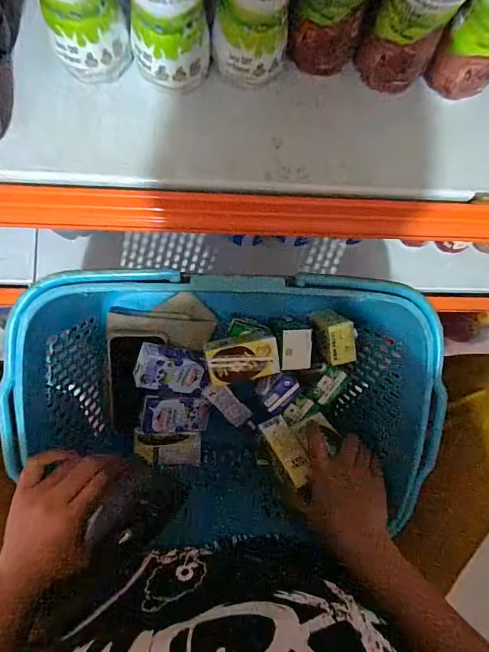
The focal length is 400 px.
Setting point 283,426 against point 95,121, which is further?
point 283,426

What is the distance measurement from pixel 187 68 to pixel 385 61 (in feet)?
0.45

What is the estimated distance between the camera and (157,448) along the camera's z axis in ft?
1.68

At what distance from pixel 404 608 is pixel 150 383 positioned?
13.76 inches

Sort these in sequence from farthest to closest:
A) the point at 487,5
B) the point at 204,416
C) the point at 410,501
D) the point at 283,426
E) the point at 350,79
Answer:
the point at 204,416, the point at 283,426, the point at 410,501, the point at 350,79, the point at 487,5

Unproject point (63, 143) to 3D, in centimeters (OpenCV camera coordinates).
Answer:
(-13.4, -13.2, 30.6)

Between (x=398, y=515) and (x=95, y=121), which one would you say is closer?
(x=95, y=121)

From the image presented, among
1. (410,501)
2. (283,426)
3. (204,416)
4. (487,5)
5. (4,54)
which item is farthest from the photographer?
(204,416)

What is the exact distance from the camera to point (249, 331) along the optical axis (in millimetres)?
514

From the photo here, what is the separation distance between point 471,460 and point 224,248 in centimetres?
40.0

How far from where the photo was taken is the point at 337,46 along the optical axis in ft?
0.98

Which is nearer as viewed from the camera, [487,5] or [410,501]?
[487,5]

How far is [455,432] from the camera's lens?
47.6cm

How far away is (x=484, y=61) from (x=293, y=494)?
41.3 cm

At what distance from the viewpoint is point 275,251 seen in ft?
1.78

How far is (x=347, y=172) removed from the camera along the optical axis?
1.185ft

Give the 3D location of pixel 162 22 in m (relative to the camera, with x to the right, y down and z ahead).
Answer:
(-0.048, -0.176, 0.251)

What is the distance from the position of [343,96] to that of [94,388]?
41.8 centimetres

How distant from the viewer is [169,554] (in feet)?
1.02

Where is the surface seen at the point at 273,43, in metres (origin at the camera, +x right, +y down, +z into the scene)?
(0.019, -0.184, 0.280)

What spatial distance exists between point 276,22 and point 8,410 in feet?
1.16

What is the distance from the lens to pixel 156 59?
0.28 meters

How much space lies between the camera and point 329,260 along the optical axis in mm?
563
